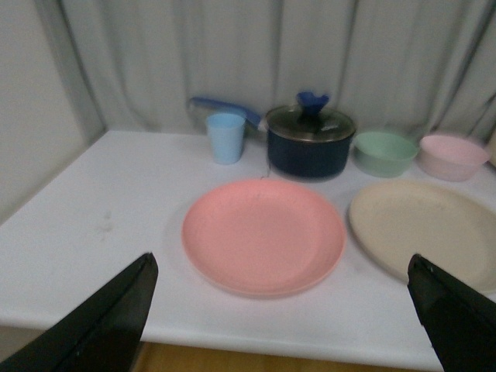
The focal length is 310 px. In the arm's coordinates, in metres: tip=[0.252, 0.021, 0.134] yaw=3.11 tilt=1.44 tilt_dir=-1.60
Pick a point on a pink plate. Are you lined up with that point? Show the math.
Pink plate: pixel (263, 235)
Spot straight below the gripper: below the image
Error right in the image ~ 0.015 m
Error up in the image ~ 0.257 m
Image right, in the arm's axes = (cos(yaw), sin(yaw)) = (cos(3.11), sin(3.11)) = (-1.000, 0.032)
Image up, in the arm's axes = (-sin(yaw), cos(yaw)) = (-0.032, -1.000)
Move = error right * image right + error up * image up = 0.015 * (-1.000, 0.032) + 0.257 * (-0.032, -1.000) = (-0.023, -0.257) m
Goal = tip + move = (0.252, 0.021) + (-0.023, -0.257) = (0.229, -0.236) m
Distance to move = sqrt((-0.023)**2 + (-0.257)**2) = 0.258 m
Lined up (within 0.02 m)? 0.258 >= 0.02, so no
